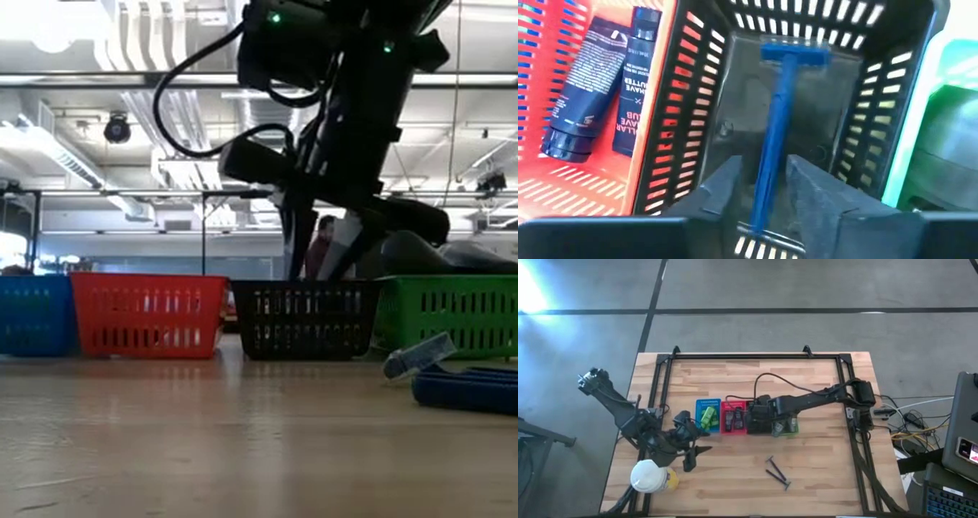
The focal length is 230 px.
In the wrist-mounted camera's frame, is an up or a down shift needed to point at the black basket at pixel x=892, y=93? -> Nudge it up.
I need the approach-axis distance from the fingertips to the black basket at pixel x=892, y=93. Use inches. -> Looks like 0.2 inches.
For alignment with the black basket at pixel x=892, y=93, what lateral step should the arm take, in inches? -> About 2.1 inches right.
